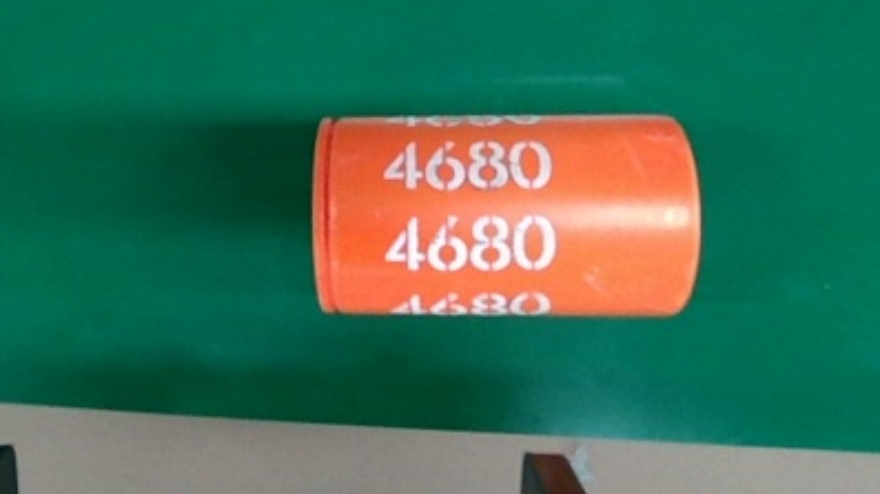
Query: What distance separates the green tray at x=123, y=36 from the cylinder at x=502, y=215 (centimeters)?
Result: 11 centimeters
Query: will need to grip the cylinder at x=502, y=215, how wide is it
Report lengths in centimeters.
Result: 4 centimeters
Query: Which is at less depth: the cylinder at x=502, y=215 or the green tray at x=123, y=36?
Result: the cylinder
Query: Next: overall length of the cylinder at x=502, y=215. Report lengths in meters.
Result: 0.08 meters
